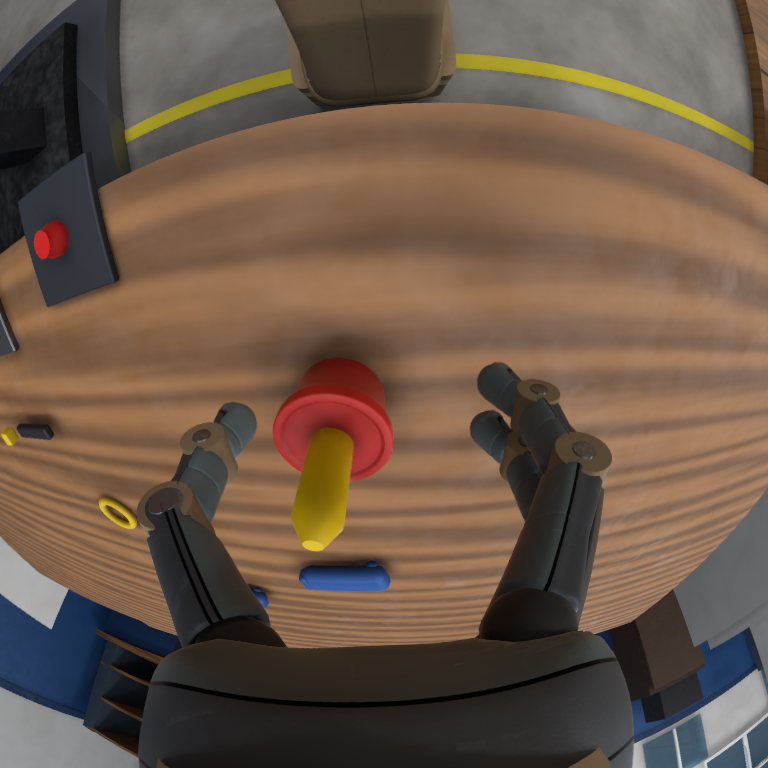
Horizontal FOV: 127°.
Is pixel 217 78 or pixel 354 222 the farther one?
pixel 217 78

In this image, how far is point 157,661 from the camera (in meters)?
1.887

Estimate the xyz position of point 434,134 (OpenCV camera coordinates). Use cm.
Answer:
(2.6, -13.1, 14.7)

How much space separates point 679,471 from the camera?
0.977ft

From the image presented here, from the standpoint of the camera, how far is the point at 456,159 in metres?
0.154

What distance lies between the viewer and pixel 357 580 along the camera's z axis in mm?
359

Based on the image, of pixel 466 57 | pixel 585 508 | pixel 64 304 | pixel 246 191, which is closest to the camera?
pixel 585 508

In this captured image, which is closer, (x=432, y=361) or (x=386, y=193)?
(x=386, y=193)

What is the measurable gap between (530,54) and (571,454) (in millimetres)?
1175

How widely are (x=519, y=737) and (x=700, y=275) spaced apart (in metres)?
0.299

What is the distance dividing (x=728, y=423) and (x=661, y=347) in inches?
7.93

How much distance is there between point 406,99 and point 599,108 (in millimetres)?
678

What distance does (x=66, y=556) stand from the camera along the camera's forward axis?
22.68 inches

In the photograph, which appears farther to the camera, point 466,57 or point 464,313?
point 466,57

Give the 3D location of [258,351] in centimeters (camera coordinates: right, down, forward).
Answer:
(-8.5, -2.2, 22.3)

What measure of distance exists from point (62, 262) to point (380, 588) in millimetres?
458

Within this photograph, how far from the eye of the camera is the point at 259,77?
26.39 inches

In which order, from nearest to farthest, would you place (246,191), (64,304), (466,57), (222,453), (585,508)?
(585,508), (222,453), (246,191), (64,304), (466,57)

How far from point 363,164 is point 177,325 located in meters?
0.163

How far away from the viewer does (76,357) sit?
22.6 cm

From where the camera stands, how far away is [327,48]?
0.346 m

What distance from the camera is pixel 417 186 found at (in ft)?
0.538

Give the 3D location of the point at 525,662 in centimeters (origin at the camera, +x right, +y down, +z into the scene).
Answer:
(1.7, 3.4, 3.0)
